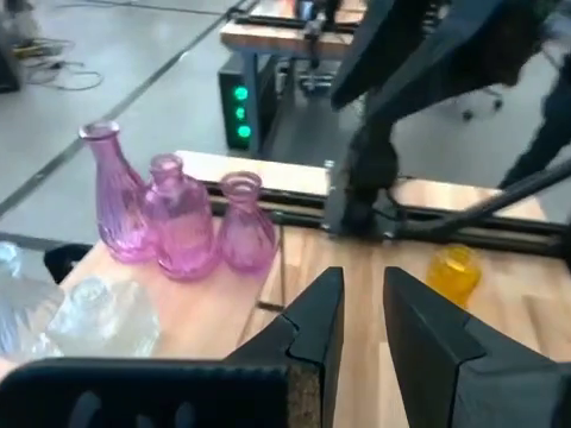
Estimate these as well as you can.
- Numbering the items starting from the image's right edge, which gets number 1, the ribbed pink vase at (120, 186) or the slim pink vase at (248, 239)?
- The slim pink vase.
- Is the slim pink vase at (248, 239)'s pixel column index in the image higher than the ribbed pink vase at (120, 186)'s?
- Yes.
